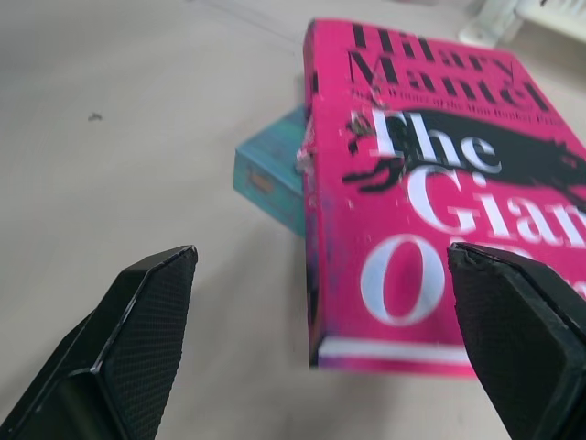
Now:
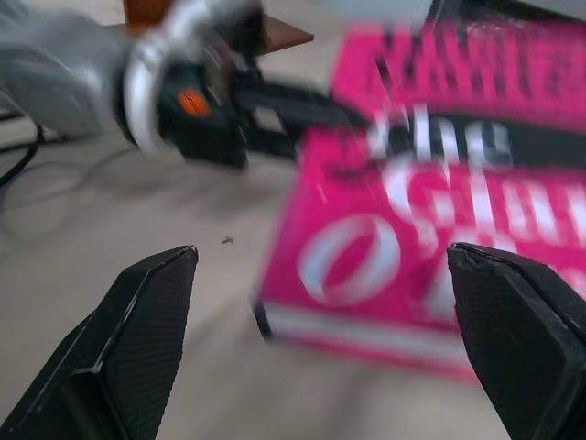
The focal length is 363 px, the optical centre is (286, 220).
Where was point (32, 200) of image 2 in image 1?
out of view
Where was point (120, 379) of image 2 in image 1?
on the gripper
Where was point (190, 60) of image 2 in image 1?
out of view
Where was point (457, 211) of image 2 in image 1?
moved
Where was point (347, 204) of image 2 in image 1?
moved
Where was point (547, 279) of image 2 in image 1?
on the gripper
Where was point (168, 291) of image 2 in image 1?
on the gripper
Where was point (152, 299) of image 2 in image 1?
on the gripper
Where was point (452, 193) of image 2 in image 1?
moved
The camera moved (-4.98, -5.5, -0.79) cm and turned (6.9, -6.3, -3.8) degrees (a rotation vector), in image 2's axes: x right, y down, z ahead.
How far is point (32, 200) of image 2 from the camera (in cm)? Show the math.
In image 1: out of view, so can't triangulate
Depth by eye ≈ 25.3 cm
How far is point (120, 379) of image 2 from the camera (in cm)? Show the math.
In image 1: it moves with the camera, so can't triangulate
Depth by eye ≈ 6.0 cm
